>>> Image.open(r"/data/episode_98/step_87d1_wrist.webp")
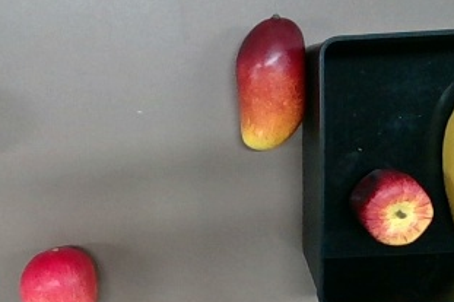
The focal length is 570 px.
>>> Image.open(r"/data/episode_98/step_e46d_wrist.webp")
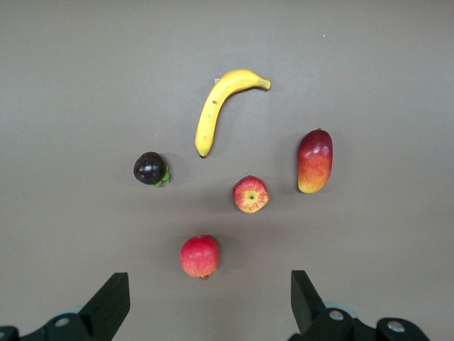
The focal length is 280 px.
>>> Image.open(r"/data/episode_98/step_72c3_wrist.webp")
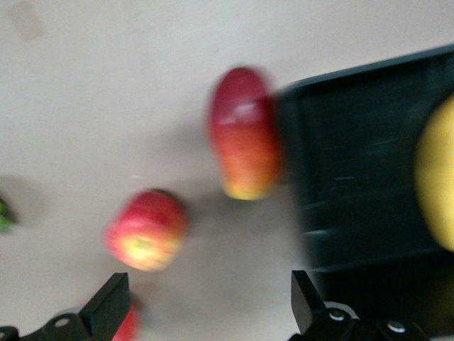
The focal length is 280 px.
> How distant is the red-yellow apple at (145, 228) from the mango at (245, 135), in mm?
That's roughly 120 mm.
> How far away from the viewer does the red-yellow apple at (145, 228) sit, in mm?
It's about 243 mm away.
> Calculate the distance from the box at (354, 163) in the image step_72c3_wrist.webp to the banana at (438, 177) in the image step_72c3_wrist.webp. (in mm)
Roughly 79 mm.
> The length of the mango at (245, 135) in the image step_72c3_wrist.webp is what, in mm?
It's 112 mm long.
